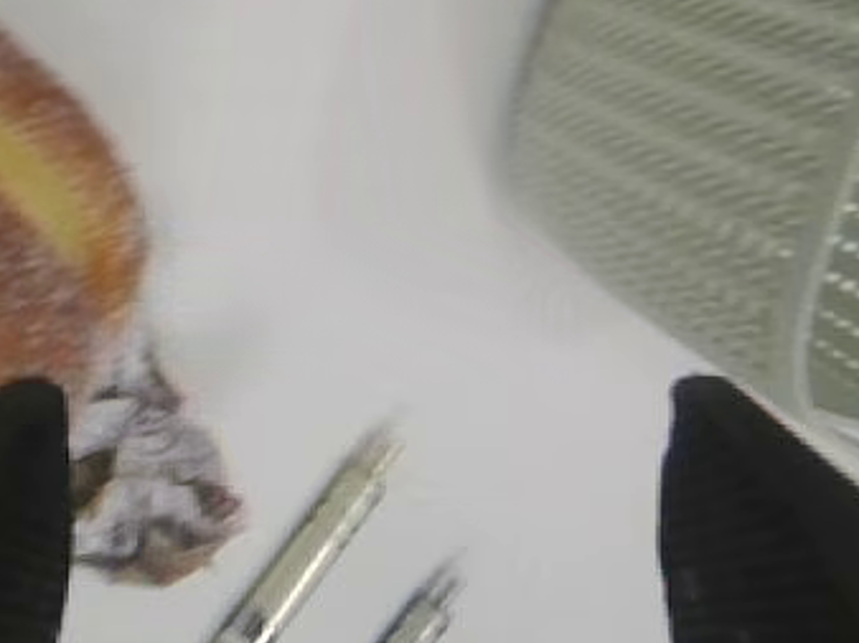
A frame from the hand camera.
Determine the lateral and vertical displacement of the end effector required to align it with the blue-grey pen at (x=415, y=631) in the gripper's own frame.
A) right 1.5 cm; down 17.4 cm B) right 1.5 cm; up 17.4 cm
A)
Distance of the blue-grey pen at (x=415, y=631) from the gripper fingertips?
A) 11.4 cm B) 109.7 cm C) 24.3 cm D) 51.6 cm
C)
